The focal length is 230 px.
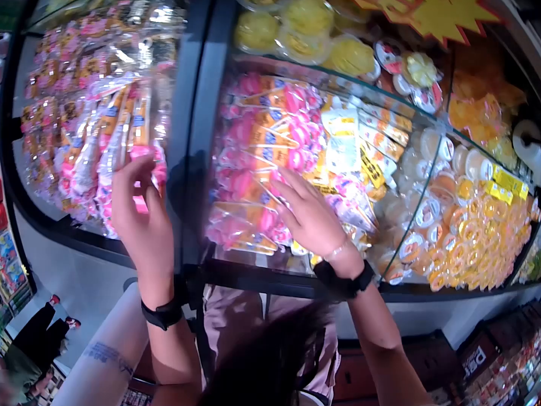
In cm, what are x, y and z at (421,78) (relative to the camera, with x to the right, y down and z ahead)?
(24.4, -19.6, 27.2)

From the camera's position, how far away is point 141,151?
33.1 centimetres

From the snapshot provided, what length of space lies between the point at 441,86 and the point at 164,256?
0.511 meters

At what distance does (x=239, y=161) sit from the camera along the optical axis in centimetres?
45.6

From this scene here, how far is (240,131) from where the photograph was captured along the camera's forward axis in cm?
41.6

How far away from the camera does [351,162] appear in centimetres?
42.9

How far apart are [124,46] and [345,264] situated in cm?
53.2

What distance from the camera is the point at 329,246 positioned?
31.7cm

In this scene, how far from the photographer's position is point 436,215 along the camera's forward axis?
396 mm

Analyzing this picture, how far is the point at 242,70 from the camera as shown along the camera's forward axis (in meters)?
0.401

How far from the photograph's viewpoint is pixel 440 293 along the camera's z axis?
48.8 centimetres

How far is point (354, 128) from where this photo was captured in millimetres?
407

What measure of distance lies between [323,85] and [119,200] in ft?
1.424

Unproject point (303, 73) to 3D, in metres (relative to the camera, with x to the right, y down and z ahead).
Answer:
(0.068, -0.246, 0.391)

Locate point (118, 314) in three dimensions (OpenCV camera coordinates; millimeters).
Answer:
(-247, 185, 292)

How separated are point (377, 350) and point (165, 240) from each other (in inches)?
13.91
